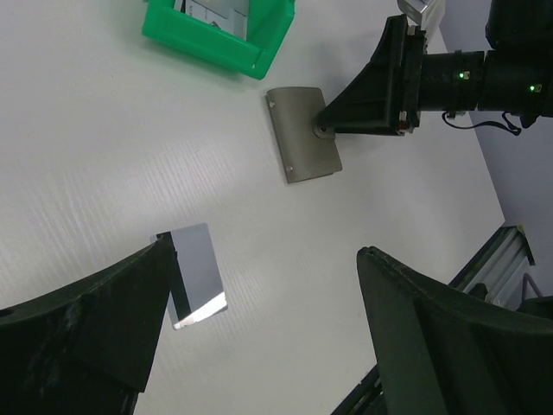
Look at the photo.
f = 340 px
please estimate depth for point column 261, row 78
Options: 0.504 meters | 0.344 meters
0.344 meters
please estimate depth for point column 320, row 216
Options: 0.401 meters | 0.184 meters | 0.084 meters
0.401 meters
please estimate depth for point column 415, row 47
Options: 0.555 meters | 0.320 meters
0.320 meters
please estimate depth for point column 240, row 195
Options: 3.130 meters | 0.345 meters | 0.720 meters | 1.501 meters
0.345 meters
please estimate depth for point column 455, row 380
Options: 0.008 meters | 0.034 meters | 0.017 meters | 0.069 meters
0.069 meters
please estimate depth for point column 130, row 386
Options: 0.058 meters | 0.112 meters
0.112 meters
